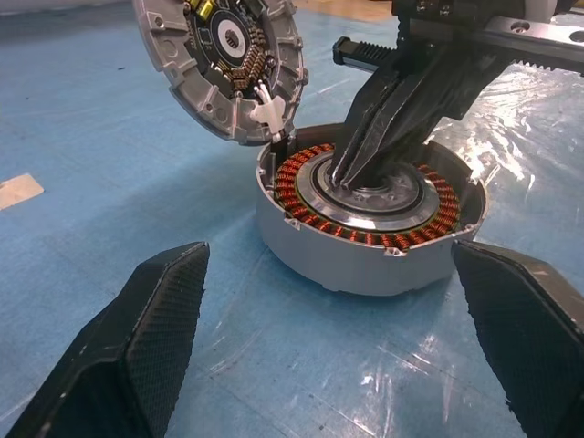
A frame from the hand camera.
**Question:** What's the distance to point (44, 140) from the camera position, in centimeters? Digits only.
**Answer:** 23.3

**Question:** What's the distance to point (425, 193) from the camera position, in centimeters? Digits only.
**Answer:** 14.2

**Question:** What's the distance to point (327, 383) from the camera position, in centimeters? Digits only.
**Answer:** 11.6

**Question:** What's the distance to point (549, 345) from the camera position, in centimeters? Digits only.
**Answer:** 6.5

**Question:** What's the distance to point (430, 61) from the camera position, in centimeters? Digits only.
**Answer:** 13.7

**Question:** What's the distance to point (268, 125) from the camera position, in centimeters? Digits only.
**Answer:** 15.3

